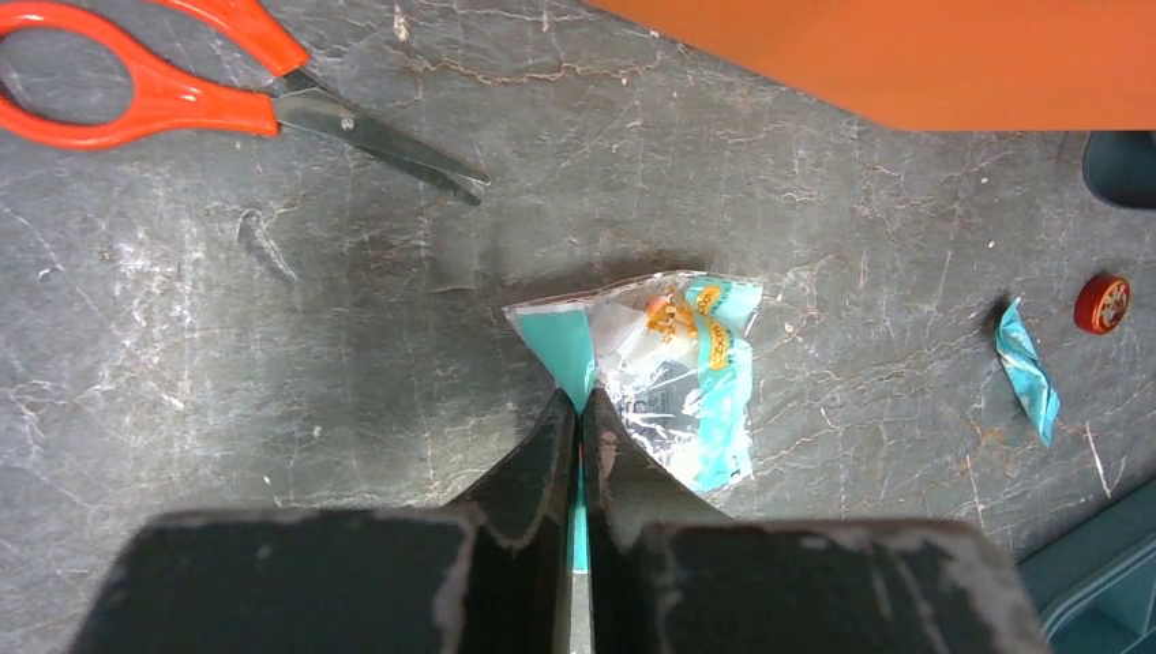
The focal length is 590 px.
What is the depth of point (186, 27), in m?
0.11
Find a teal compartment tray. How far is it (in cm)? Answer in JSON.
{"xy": [1089, 575], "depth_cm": 28.4}
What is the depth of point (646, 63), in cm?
14.6
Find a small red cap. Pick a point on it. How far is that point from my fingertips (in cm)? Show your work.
Where the fingertips would meet: pixel (579, 402), depth ≈ 14.9 cm
Small red cap: pixel (1102, 303), depth ≈ 24.7 cm
Forward = object depth − fingertip depth = 24.7 − 14.9 = 9.8 cm
Right of the fingertips ≈ 22.0 cm
Down from the fingertips ≈ -3.0 cm
Distance = √(forward² + right² + down²) = √(9.8² + 22.0² + (-3.0)²) = 24.3 cm
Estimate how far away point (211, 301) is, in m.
0.12
